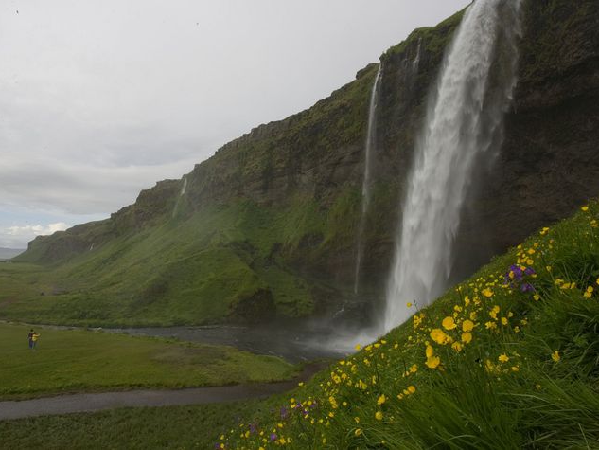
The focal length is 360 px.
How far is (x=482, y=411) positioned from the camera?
2.19m

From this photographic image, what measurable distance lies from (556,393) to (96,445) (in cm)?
2568

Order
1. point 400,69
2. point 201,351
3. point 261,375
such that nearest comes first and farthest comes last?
point 261,375 < point 201,351 < point 400,69

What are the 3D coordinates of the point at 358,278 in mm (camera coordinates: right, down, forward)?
(12837, 11701, 79707)

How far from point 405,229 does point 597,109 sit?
29800 mm

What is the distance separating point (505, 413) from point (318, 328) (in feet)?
240

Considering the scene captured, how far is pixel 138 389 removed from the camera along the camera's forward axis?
3281 cm

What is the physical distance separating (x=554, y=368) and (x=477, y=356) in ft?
1.93

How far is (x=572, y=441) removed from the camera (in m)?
2.10

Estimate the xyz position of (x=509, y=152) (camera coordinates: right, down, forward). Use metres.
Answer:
(31.36, -10.88, 54.87)

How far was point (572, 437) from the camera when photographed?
7.34 ft

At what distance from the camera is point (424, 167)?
60364 millimetres

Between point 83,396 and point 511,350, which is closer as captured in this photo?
point 511,350

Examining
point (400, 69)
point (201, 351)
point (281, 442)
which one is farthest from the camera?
point (400, 69)

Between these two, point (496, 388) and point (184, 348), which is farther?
point (184, 348)

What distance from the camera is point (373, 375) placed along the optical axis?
602cm

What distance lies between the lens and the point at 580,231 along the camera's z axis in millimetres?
5539

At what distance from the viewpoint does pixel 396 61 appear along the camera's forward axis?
250ft

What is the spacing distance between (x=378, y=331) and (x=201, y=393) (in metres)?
40.9

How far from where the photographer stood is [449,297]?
44.7ft

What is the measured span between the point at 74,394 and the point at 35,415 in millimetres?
5381

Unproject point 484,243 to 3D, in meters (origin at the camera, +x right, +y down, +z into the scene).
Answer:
(29.28, 2.88, 58.20)

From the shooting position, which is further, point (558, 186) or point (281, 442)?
point (558, 186)
